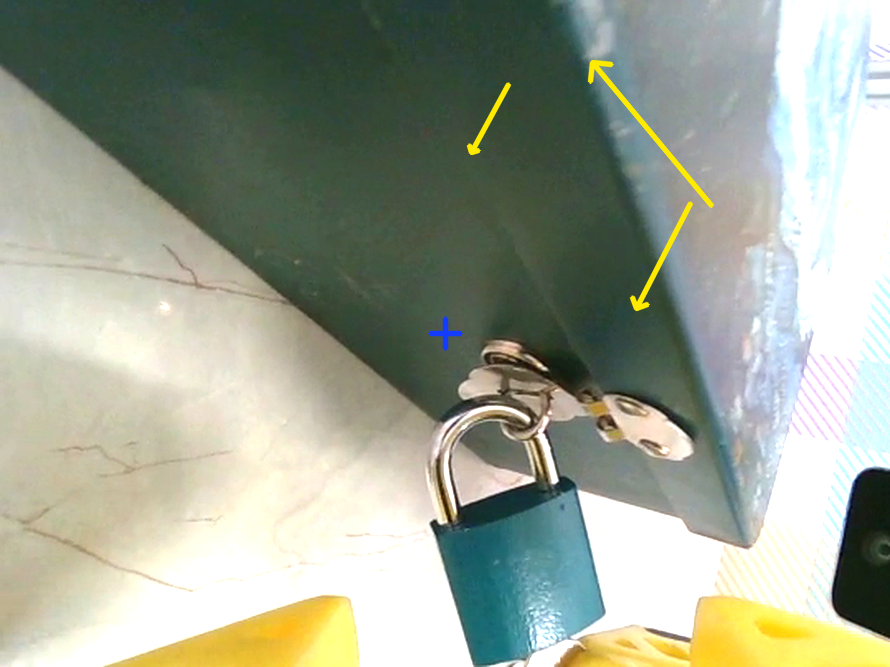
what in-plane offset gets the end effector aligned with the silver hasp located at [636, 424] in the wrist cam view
Right by 1.7cm; up by 2.4cm.
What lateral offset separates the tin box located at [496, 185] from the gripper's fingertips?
Left by 0.3cm.
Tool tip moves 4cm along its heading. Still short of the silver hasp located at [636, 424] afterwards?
No.
